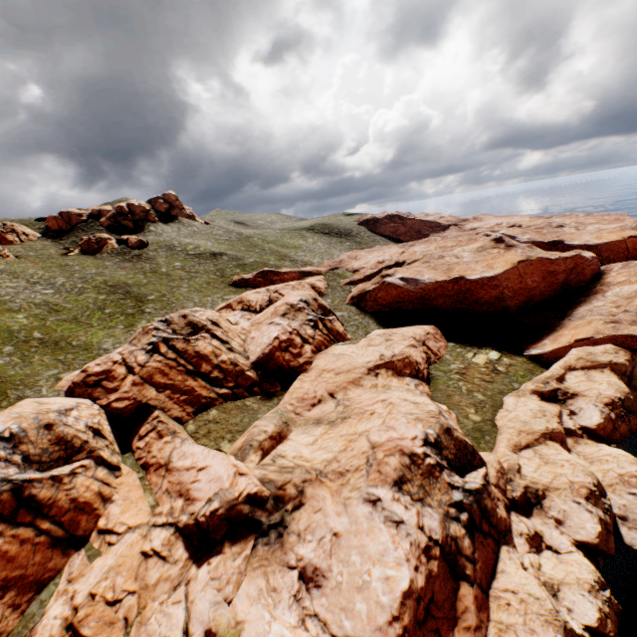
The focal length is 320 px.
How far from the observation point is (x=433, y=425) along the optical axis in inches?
892

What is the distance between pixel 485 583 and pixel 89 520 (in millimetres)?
24584

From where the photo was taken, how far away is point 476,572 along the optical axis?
1733 centimetres

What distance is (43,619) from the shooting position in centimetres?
1686

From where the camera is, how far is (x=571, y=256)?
50844mm

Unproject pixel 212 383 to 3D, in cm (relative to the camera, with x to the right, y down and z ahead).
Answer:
(-1075, 661, 3231)

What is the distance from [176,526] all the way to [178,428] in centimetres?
895

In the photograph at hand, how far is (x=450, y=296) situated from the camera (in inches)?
1975

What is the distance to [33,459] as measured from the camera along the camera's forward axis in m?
21.1

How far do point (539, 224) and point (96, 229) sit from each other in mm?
102003

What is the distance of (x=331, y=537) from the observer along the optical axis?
62.3 ft

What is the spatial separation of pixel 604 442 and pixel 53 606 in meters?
42.7

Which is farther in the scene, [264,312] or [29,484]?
[264,312]

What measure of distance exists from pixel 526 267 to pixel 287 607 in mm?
50092

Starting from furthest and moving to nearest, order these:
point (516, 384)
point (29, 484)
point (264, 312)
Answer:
point (264, 312) → point (516, 384) → point (29, 484)

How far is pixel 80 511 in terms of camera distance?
20797 mm

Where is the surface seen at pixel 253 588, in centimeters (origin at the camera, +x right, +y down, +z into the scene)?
(-373, 1546, 1822)

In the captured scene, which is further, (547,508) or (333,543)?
(547,508)

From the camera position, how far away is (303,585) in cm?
1772

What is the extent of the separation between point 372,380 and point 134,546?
2356 centimetres

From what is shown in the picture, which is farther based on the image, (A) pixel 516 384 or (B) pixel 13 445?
(A) pixel 516 384

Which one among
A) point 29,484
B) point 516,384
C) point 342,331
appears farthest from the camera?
point 342,331

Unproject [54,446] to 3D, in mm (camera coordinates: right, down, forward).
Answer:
(-18344, 8878, 22109)
